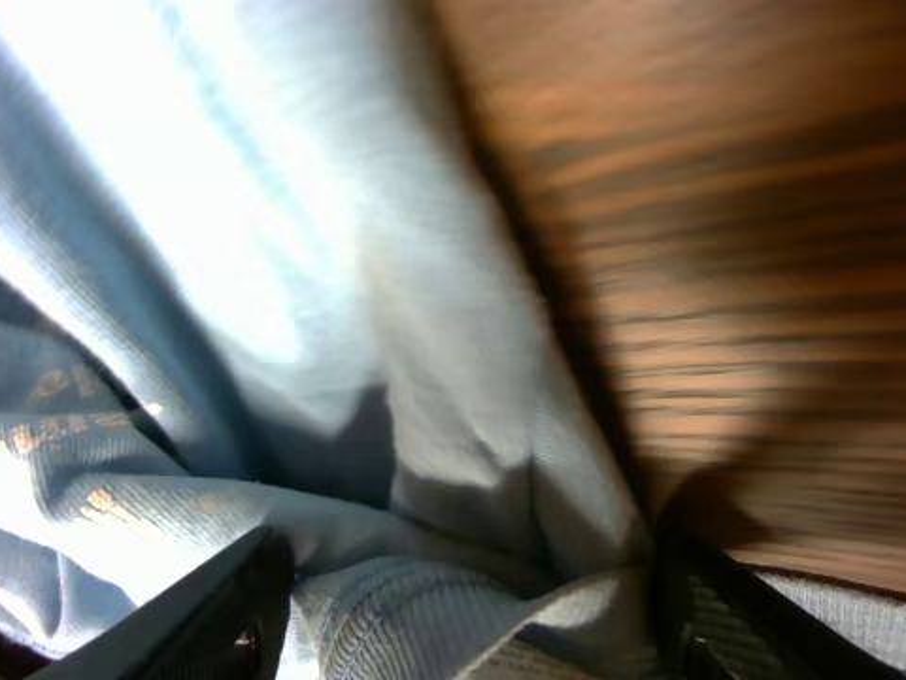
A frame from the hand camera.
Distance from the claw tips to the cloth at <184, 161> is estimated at 7.4 cm.
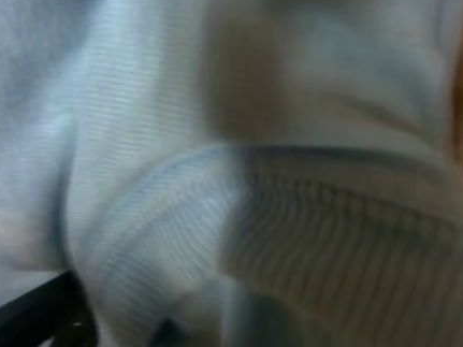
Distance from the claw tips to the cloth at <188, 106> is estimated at 5.1 cm.
